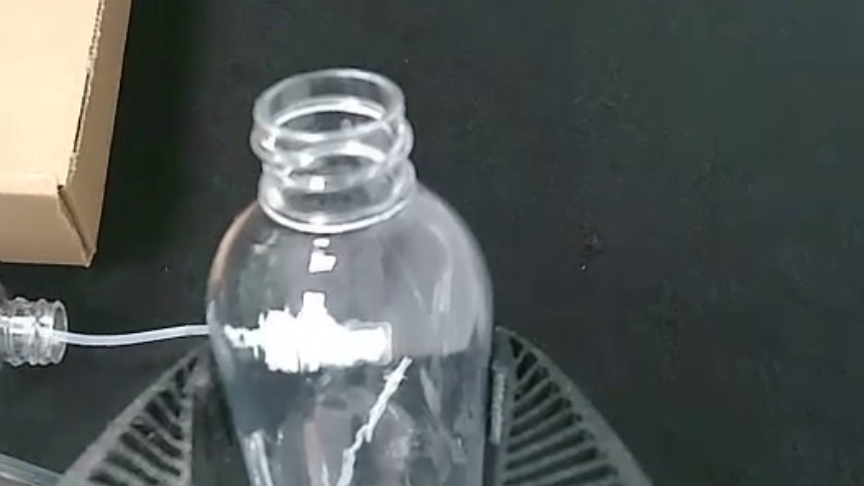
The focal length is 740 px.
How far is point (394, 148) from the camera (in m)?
0.106
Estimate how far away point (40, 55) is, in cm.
29.5
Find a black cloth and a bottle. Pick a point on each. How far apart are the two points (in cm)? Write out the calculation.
Black cloth: at (643, 68), depth ≈ 32.8 cm
Bottle: at (353, 296), depth ≈ 10.9 cm
Difference in the image plane ≈ 15.5 cm
Depth difference = 32.8 - 10.9 = 21.9 cm
Total distance = sqrt(difference in the image plane^2 + depth difference^2) = sqrt(15.5^2 + 21.9^2) = 26.8 cm
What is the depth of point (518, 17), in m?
0.332
